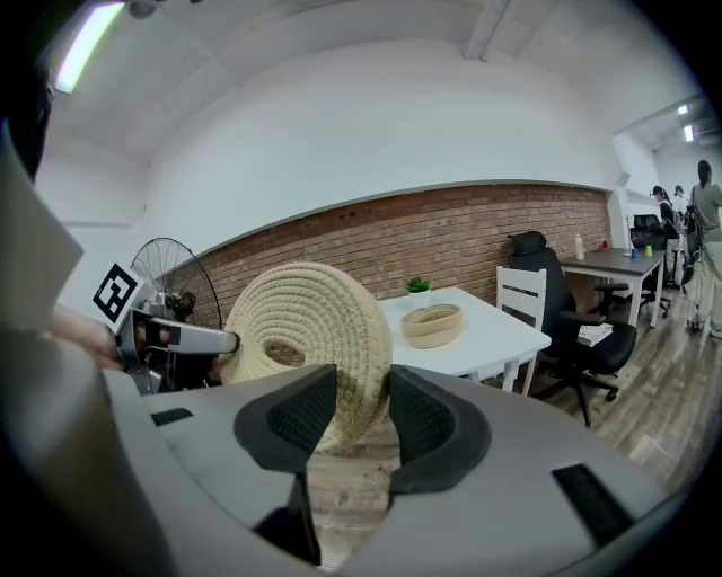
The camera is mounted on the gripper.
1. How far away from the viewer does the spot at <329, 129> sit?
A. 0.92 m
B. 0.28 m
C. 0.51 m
A. 0.92 m
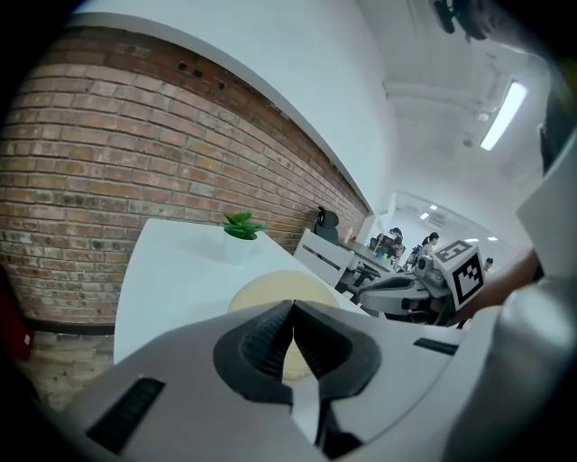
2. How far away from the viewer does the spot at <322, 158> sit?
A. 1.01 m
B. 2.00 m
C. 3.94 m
A. 1.01 m
